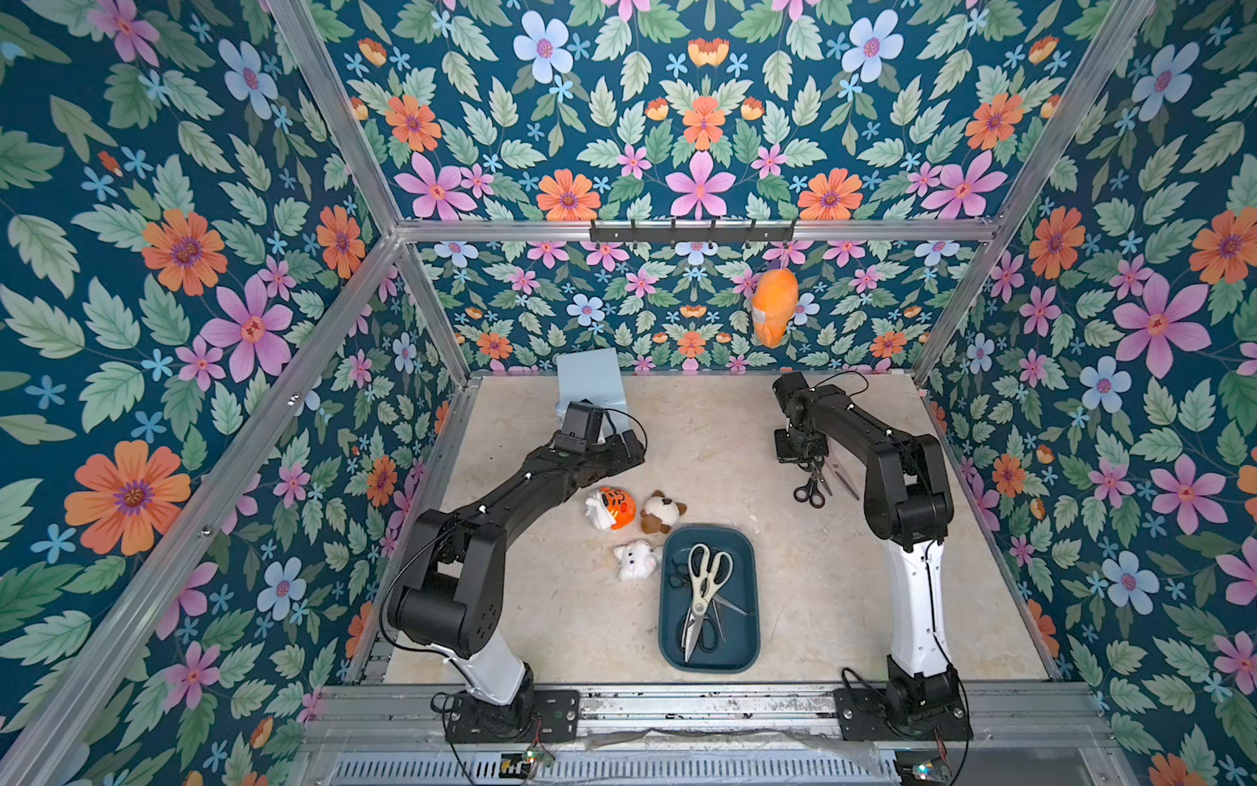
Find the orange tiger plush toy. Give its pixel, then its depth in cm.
(610, 509), 92.6 cm
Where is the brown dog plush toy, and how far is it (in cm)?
(659, 513), 94.2 cm
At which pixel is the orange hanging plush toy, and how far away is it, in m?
(776, 293), 0.985 m
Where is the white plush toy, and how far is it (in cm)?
(638, 560), 87.9 cm
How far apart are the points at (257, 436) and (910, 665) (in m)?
0.917
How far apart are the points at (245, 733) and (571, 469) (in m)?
0.562
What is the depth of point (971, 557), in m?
0.928
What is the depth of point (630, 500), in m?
0.982
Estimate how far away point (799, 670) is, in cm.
80.1
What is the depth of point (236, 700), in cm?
63.3
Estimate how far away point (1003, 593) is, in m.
0.890
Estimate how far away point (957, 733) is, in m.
0.732
